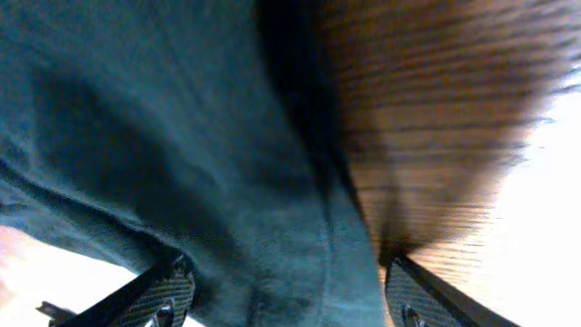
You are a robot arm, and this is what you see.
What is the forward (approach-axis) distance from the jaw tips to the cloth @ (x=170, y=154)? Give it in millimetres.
18 millimeters
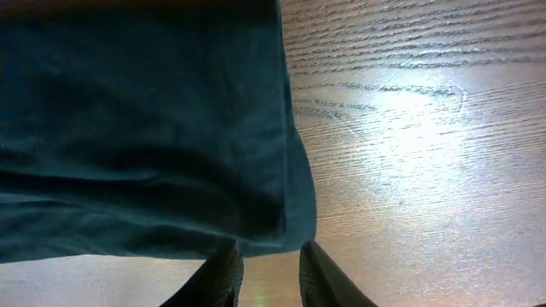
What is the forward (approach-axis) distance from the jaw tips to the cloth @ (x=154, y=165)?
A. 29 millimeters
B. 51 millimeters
B
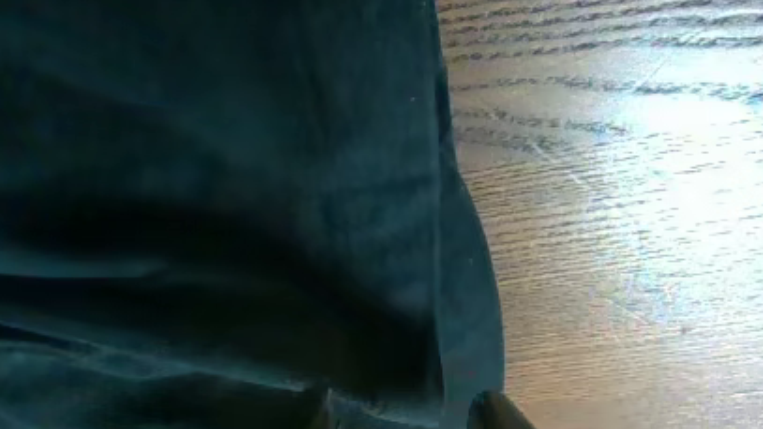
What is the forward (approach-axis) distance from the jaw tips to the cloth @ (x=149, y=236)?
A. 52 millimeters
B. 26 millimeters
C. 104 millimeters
A
